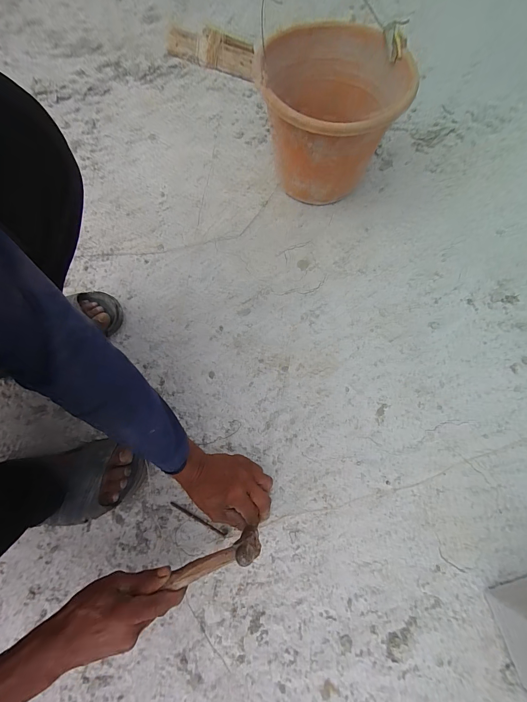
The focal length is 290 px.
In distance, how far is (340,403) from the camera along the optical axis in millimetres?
487

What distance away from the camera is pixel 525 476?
0.44 metres

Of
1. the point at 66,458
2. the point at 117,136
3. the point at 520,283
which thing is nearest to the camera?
the point at 66,458

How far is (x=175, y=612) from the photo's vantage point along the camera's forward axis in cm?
40.3

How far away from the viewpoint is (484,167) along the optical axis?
0.66 m

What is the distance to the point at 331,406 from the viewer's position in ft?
1.59

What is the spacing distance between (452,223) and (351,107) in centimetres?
35.0

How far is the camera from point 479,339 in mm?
521

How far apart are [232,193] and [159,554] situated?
2.345 feet

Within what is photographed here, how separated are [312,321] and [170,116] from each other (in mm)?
712

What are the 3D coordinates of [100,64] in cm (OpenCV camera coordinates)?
(-49.5, -87.3, 87.5)

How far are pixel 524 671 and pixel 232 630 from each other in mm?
369

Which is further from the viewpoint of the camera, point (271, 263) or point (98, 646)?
point (271, 263)

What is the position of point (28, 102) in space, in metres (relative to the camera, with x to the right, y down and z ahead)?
(-0.191, -0.203, 0.234)

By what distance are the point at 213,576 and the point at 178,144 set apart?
36.07 inches

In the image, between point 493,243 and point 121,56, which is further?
point 121,56

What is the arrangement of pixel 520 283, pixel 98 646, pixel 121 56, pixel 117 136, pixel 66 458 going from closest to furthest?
pixel 98 646 < pixel 66 458 < pixel 520 283 < pixel 117 136 < pixel 121 56

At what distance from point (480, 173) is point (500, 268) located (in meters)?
0.26

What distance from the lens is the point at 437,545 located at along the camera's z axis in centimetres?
42.0

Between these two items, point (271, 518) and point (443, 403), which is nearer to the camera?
point (271, 518)

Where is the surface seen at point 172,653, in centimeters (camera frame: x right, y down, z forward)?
(-12.3, 40.8, 38.8)

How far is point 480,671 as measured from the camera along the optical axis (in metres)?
0.37

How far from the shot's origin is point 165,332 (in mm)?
550
